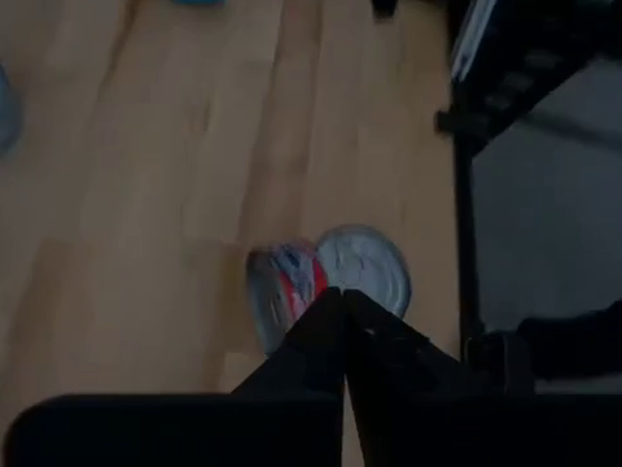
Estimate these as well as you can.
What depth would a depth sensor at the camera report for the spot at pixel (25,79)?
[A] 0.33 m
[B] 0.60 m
[A]
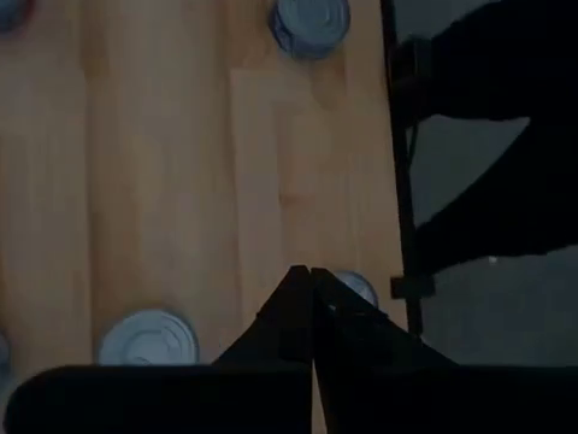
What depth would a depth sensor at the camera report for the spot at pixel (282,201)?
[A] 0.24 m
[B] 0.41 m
[B]
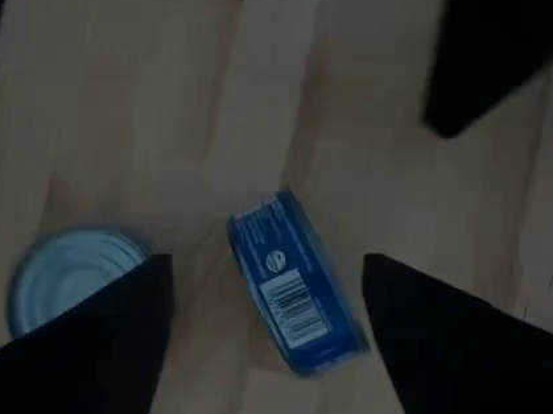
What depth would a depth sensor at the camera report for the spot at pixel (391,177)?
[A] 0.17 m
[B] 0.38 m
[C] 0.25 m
[C]
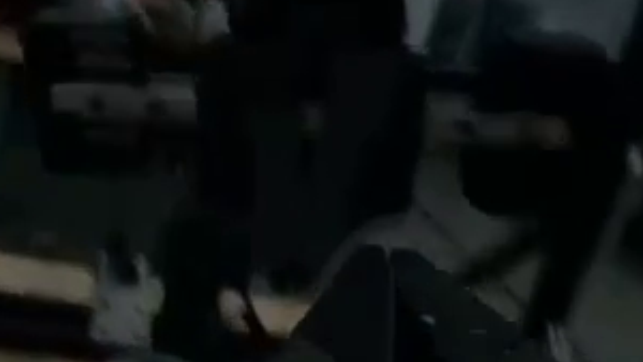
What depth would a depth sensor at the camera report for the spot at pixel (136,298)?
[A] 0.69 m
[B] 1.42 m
[A]
